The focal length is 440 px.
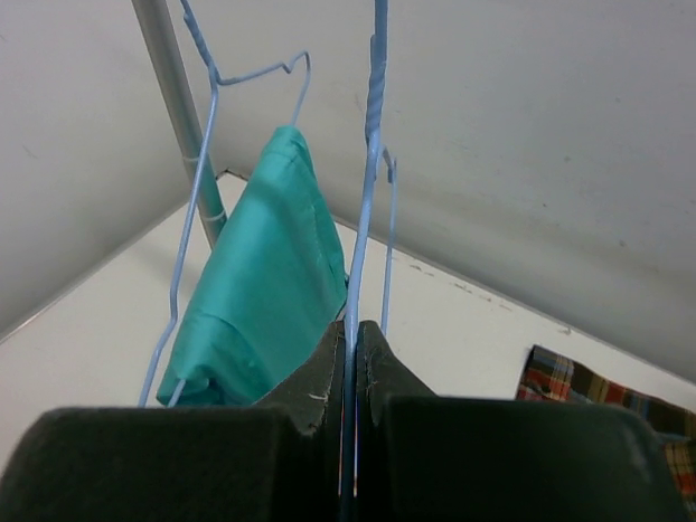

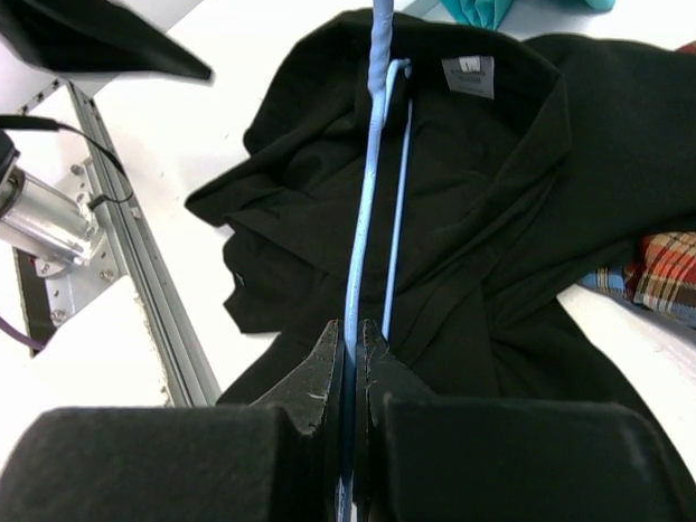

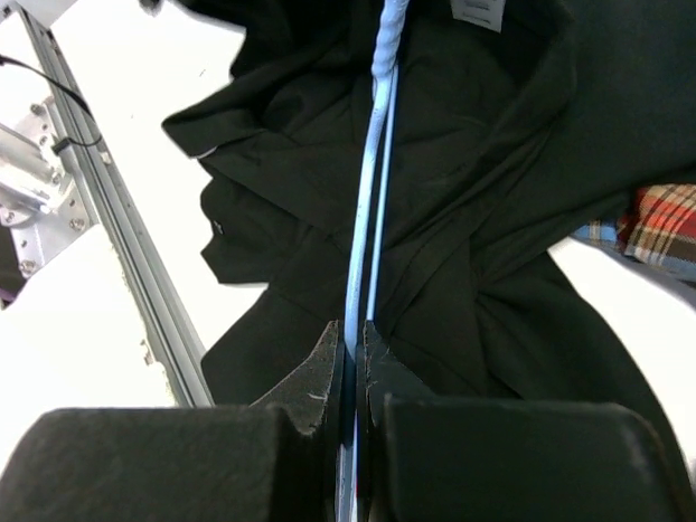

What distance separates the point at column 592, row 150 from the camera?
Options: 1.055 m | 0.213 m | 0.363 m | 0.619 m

0.213 m

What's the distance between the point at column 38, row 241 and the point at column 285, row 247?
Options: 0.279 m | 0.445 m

0.279 m

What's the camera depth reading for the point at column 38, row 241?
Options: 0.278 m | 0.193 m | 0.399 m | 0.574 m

0.399 m

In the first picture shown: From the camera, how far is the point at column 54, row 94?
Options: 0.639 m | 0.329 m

0.639 m

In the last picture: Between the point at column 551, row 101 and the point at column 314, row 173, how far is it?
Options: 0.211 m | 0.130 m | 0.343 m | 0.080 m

0.130 m

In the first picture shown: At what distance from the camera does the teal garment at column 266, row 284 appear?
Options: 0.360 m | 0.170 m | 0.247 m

0.360 m

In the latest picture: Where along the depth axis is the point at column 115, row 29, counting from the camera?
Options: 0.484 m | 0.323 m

0.484 m

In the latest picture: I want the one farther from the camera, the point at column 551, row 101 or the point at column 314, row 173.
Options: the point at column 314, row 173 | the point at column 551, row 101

the point at column 314, row 173

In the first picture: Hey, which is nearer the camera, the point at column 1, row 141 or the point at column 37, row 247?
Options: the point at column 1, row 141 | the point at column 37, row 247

the point at column 1, row 141

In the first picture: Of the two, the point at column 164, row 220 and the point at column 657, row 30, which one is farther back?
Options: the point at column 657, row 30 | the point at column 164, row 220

the point at column 164, row 220

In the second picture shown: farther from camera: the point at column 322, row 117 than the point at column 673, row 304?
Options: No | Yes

Yes

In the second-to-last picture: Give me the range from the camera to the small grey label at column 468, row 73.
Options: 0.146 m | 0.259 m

0.259 m

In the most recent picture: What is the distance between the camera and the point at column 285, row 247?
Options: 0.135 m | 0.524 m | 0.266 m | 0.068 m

0.266 m

